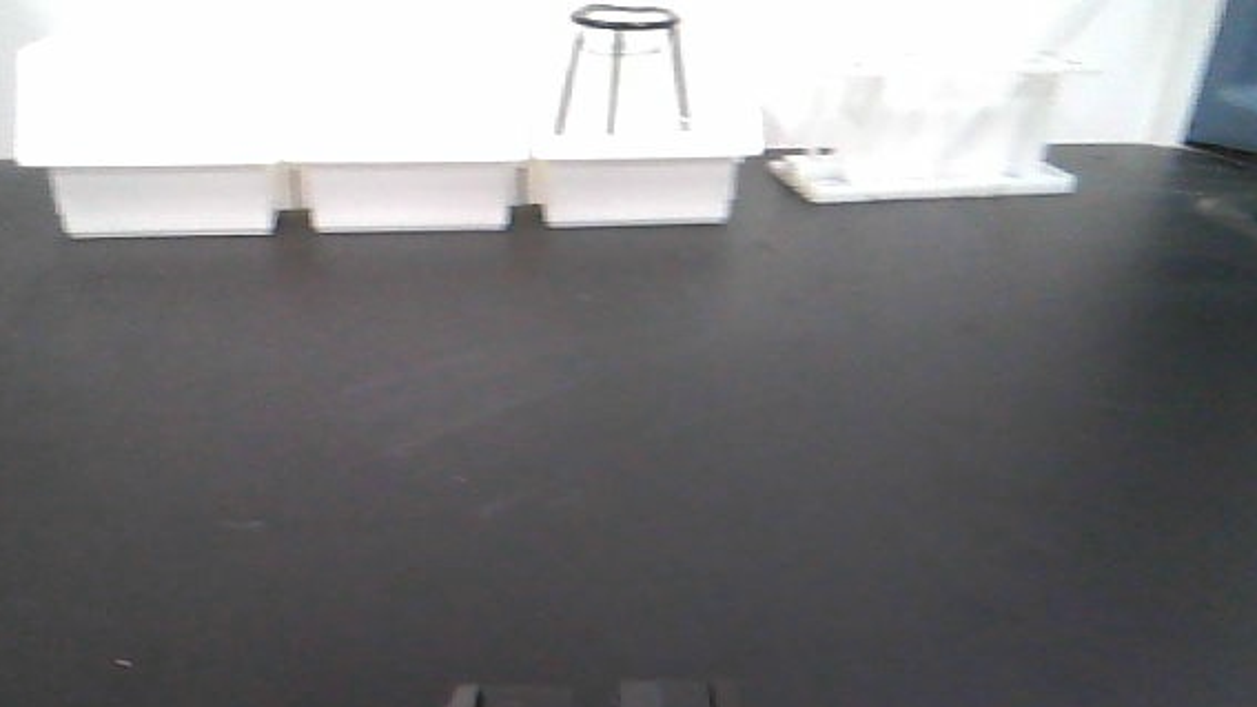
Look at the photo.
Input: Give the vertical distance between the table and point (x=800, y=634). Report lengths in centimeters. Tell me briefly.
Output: It's 0.0 cm up.
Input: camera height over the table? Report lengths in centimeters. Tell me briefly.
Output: The camera is at 23.3 cm.
